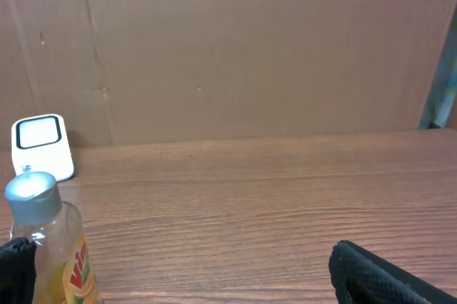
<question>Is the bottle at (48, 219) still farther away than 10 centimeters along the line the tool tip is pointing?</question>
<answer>no</answer>
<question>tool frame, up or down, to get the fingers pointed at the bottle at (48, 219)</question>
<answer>down</answer>
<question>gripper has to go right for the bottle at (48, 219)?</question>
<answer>no</answer>
